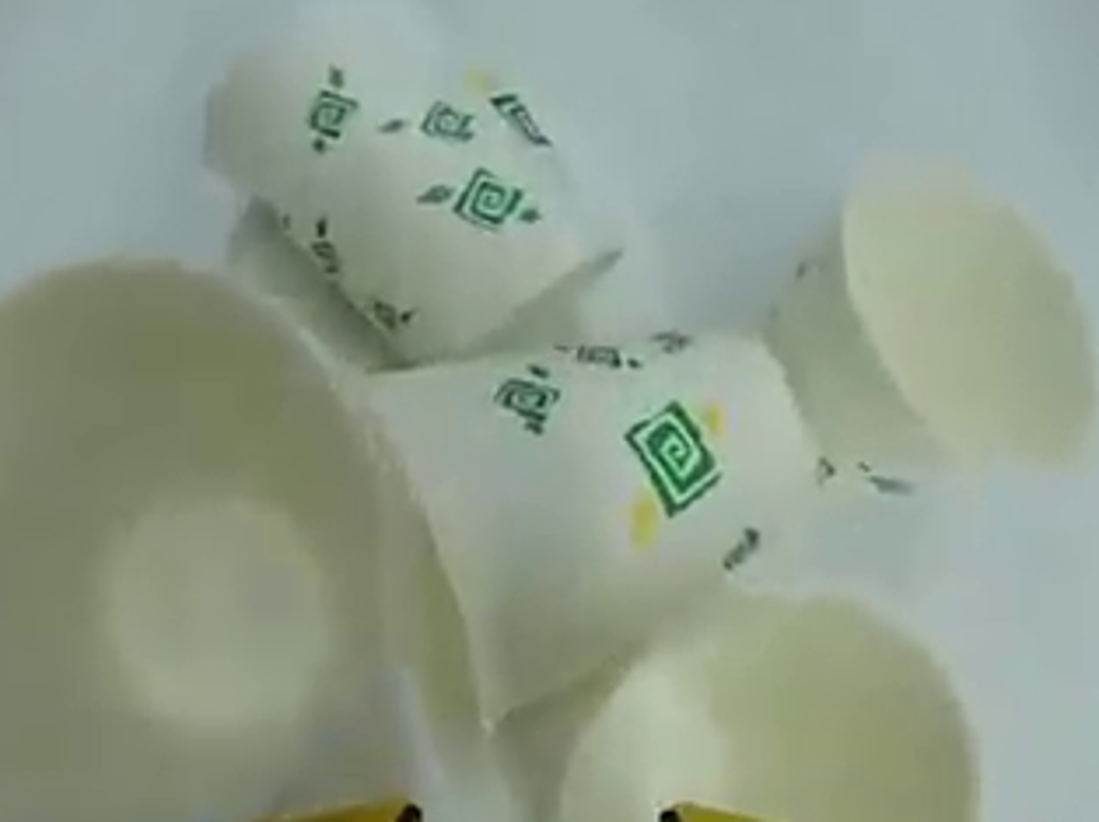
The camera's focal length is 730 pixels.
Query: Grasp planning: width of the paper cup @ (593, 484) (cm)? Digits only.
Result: 5.1
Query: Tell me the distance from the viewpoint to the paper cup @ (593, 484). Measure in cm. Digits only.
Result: 11.7
